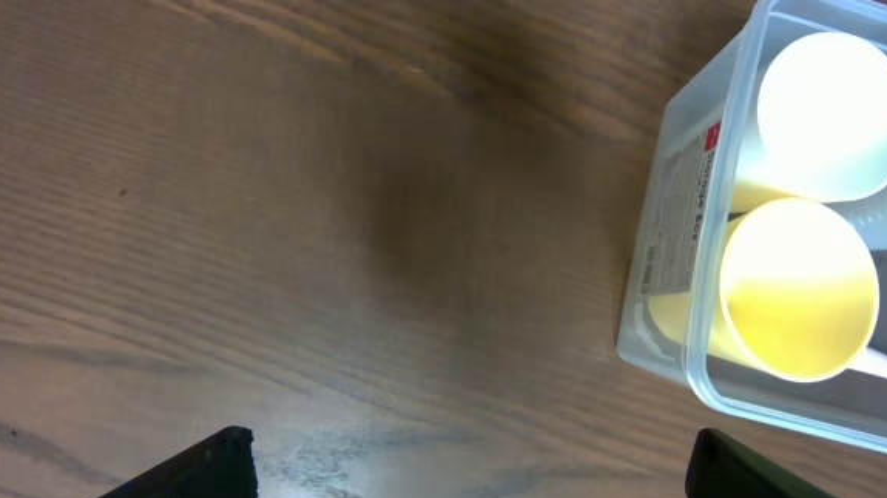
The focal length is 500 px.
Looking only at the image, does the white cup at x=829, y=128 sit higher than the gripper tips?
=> yes
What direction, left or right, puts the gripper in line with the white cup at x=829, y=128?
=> right
